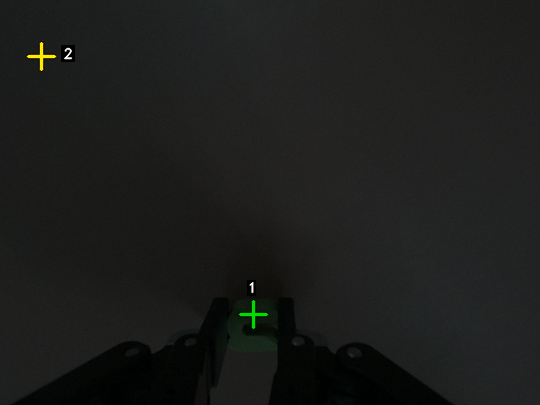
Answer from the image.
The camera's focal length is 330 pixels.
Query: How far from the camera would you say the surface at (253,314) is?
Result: I'd estimate 0.144 metres.
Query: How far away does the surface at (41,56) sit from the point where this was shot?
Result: Somewhere near 0.142 metres.
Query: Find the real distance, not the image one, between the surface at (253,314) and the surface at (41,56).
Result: About 0.146 metres apart.
